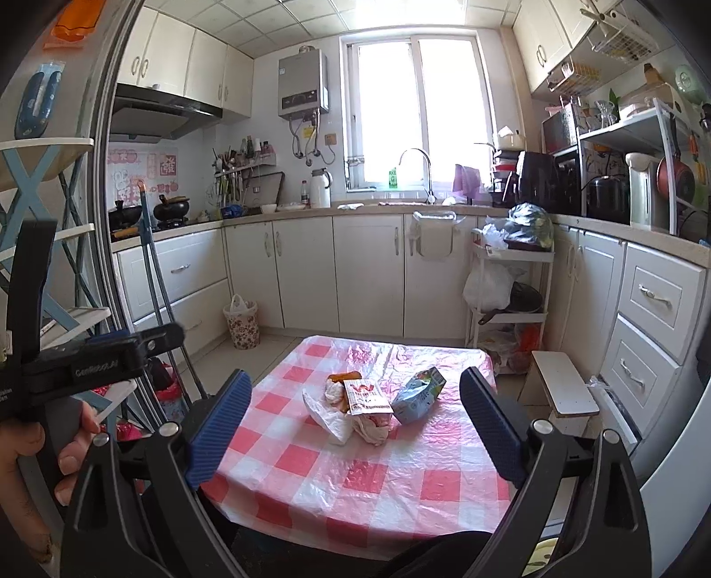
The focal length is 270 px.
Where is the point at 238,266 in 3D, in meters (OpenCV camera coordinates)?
(-0.756, -0.202, 1.648)

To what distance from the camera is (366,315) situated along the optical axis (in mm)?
1533

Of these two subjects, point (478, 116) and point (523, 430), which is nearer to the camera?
point (523, 430)

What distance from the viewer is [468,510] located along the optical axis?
25.3cm

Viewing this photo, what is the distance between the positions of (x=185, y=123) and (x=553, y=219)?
2246 mm

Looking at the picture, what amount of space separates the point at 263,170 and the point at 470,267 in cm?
167.6

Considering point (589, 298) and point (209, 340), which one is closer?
point (589, 298)

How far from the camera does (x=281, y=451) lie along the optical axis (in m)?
0.380

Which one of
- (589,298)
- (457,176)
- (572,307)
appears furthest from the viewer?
(457,176)

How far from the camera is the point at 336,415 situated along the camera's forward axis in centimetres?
45.5

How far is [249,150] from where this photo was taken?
183.6 cm

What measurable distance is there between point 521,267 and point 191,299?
1759 mm

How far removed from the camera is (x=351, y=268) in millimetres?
1471

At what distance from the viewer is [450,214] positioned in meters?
1.181

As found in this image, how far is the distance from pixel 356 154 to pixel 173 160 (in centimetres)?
144.7

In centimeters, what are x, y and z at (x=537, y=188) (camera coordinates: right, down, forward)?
(90.9, -54.6, 106.8)

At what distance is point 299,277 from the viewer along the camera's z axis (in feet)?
5.141
